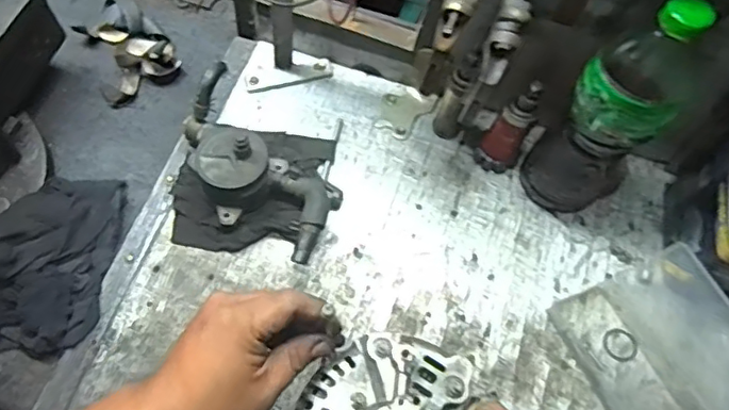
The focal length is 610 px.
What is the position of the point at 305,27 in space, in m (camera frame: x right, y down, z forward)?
(-0.073, -0.215, 0.730)

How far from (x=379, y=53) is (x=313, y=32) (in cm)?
8.3

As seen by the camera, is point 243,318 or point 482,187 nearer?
point 243,318

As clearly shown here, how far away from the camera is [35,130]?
697mm

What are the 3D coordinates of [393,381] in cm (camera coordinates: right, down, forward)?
(1.6, 11.8, 43.4)

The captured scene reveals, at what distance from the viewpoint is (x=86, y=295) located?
24.23 inches

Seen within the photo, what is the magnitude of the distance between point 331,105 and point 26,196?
0.369 m

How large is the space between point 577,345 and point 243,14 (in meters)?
0.523

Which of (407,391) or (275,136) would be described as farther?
(275,136)

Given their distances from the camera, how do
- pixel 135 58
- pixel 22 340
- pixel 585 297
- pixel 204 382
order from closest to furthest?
1. pixel 204 382
2. pixel 22 340
3. pixel 585 297
4. pixel 135 58

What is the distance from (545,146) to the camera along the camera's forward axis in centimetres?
68.1

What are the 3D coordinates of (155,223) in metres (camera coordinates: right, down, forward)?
(-0.235, 0.021, 0.663)

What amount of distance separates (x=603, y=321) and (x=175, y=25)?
0.635m

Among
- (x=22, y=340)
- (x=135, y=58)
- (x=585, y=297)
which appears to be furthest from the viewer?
(x=135, y=58)

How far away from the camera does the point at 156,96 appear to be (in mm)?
769

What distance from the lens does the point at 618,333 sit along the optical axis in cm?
67.2

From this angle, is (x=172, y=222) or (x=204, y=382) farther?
(x=172, y=222)

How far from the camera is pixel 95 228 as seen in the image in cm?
65.1

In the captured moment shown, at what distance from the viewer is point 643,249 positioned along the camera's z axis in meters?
0.706

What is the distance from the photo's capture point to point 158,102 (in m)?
0.765

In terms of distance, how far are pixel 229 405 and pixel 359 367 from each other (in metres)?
0.095

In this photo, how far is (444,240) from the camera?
0.689 meters

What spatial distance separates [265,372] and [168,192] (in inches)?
13.06
